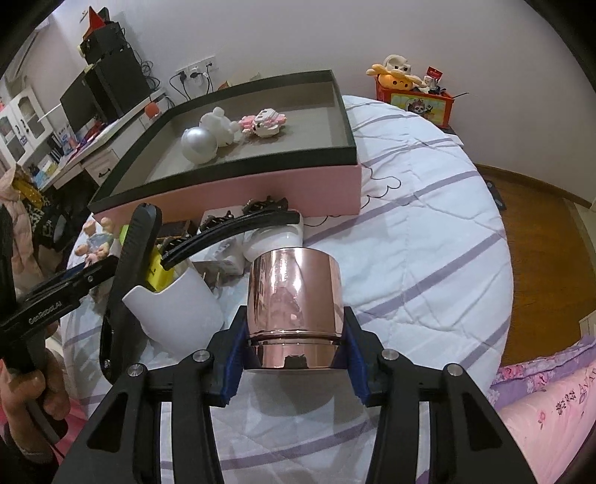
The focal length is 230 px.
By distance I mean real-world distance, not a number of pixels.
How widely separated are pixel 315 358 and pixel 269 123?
24.6 cm

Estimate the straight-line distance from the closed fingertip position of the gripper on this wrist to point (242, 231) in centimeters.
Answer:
6.3

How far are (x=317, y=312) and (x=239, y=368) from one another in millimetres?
40

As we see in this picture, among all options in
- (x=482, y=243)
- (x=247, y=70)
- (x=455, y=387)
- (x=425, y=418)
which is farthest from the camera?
(x=247, y=70)

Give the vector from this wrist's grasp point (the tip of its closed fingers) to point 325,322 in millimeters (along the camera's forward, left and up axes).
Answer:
(-37, -12, 9)

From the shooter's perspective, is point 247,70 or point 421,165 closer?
point 421,165

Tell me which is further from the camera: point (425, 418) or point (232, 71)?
point (232, 71)

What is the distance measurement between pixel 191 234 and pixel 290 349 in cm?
14.7

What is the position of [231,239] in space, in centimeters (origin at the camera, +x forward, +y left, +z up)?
(15.7, 4.4, 1.1)

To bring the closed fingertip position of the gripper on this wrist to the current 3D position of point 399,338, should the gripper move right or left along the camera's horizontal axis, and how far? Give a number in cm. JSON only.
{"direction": "right", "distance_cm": 6.0}

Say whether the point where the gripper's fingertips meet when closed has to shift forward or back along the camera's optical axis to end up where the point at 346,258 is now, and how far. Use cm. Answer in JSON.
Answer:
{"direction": "forward", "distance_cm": 2.3}

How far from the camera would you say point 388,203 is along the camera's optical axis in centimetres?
17.1

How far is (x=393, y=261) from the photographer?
14.4 centimetres

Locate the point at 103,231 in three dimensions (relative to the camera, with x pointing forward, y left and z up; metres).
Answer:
(0.166, 0.185, 0.024)

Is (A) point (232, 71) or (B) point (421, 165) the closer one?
(B) point (421, 165)

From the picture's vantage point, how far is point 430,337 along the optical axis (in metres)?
0.113

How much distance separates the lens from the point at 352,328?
95mm

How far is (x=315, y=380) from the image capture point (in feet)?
0.372

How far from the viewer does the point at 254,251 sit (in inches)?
6.07

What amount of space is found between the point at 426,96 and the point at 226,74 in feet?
3.154

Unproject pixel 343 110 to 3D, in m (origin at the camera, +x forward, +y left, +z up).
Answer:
(0.164, -0.042, 0.124)

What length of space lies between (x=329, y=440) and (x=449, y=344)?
0.088 meters

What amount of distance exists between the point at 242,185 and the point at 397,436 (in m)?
0.165

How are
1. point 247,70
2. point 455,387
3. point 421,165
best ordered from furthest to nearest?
point 247,70, point 421,165, point 455,387

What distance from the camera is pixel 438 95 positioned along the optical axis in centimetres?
62.9

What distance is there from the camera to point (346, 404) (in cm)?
10.3

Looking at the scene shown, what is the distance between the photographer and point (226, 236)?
13.9 centimetres
